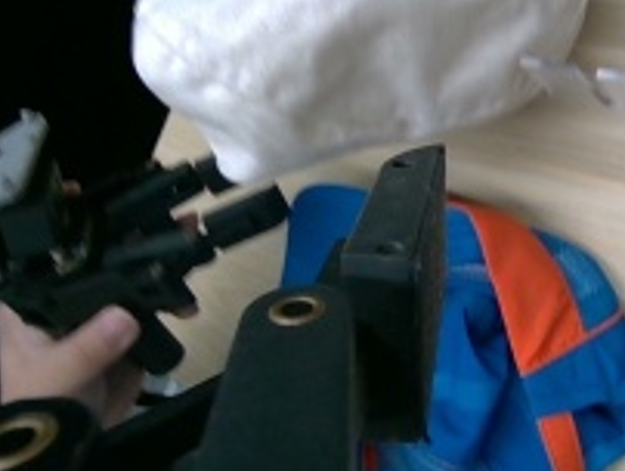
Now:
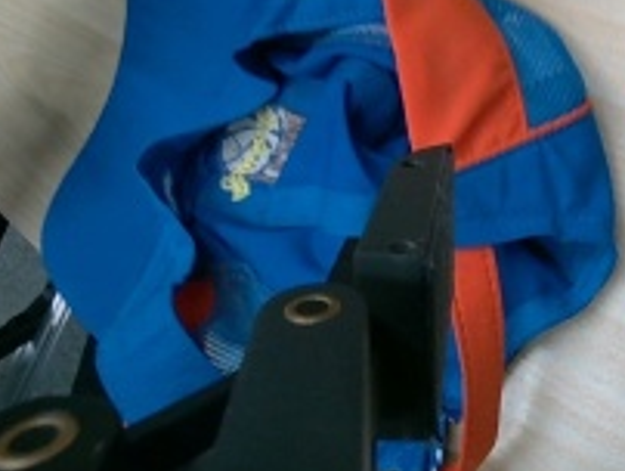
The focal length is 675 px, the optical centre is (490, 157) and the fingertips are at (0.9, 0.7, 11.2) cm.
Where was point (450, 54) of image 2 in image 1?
[529, 286]
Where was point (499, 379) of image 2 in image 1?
out of view
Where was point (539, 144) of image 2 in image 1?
[592, 343]
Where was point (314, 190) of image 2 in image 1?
[446, 375]
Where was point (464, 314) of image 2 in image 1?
[558, 458]
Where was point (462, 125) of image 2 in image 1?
[543, 335]
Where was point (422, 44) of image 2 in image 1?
[512, 283]
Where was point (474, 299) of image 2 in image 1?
[563, 448]
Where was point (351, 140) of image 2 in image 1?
[470, 344]
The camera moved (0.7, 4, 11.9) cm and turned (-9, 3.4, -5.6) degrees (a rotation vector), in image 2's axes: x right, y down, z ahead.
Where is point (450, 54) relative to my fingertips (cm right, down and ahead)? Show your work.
Same point in image 1: (529, 286)
Lens distortion: small
Corrected for the turn = (529, 286) rotated by (9, -3.4, 5.6) degrees = (481, 180)
Disparity in y = 180 - 54 = 126 px
Pixels from centre = 180 - 157 = 23 px
Depth = (focal length × move down - pixels from centre × move ahead) / disparity = (675 × 4 - 23 × 11.9) / 126 = (2700 - 273.7) / 126 = 2426.3 / 126 = 19.3 cm
Right of the camera = (x - centre x) × depth / focal length = (450 - 490) × 19.3 / 675 = -1.1 cm
Down from the camera = (y - centre y) × depth / focal length = (54 - 157) × 19.3 / 675 = -2.9 cm
Offset = (right, down, depth) - fingertips = (-1.1, -2.9, 19.3) - (0.9, 0.7, 11.2) = (-2.0, -3.6, 8.1) cm
Between the fingers? no
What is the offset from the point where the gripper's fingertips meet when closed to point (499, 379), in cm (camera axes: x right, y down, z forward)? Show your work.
Same point in image 1: out of view, so can't triangulate
Estimated depth ≈ 18.0 cm
Right of the camera = (x - centre x) × depth / focal length = (499 - 490) × 18.0 / 675 = 0.2 cm
Down from the camera = (y - centre y) × depth / focal length = (379 - 157) × 18.0 / 675 = 5.9 cm
Offset = (right, down, depth) - fingertips = (0.2, 5.9, 18.0) - (0.9, 0.7, 11.2) = (-0.7, 5.2, 6.8) cm
Between the fingers? no
